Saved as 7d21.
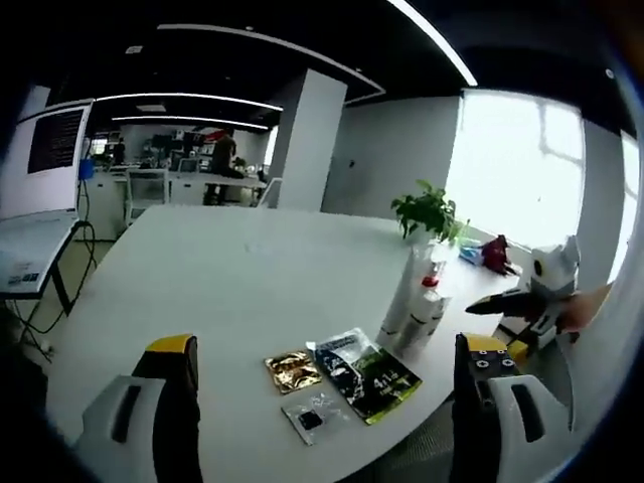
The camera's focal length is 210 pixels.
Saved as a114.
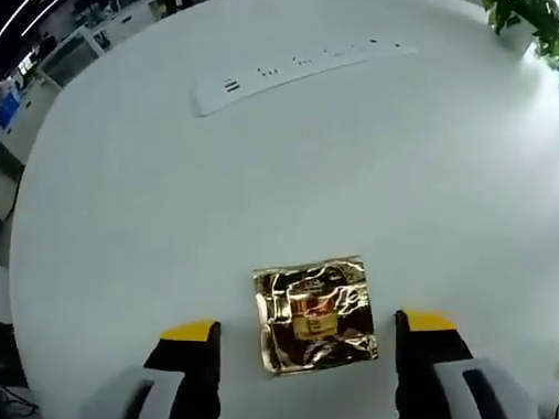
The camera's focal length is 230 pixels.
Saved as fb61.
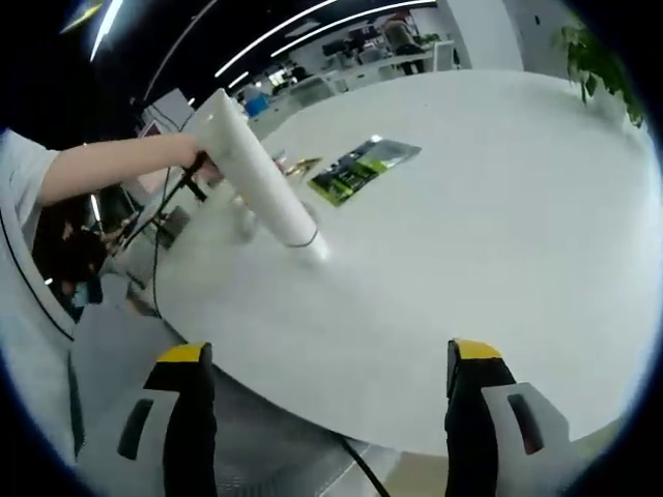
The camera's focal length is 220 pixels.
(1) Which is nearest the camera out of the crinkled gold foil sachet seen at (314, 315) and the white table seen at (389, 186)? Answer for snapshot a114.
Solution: That's the crinkled gold foil sachet.
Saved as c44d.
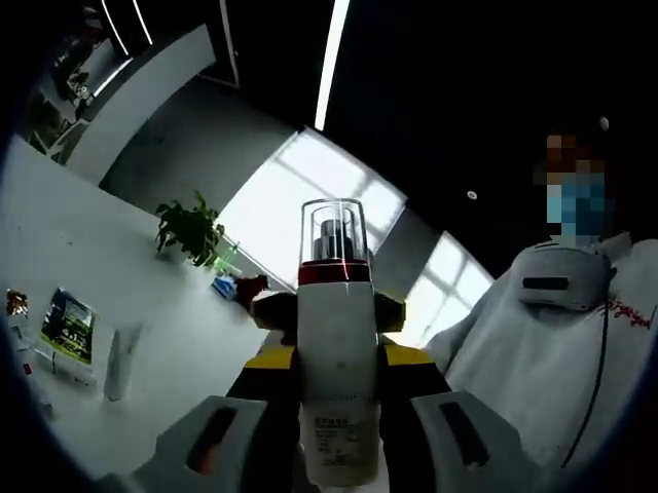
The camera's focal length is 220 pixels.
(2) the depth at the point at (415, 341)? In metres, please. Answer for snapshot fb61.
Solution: Roughly 0.14 m from the viewpoint.
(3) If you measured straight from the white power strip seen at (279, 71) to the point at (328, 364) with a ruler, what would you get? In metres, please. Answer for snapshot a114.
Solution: Around 0.27 m.
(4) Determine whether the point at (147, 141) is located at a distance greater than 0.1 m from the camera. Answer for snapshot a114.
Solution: yes
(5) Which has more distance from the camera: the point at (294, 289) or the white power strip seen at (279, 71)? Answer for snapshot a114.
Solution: The white power strip seen at (279, 71), I'd say.
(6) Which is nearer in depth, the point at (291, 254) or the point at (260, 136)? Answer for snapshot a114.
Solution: I'd say the point at (291, 254).
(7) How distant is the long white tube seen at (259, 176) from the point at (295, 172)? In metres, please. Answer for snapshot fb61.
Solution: roughly 0.29 m
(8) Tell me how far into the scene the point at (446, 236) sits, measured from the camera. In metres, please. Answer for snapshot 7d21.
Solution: Roughly 1.01 m from the viewpoint.
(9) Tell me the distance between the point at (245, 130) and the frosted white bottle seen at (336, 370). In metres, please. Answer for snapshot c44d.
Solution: Close to 3.15 m.
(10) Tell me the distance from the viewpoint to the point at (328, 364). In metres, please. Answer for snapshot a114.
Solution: 0.11 m.
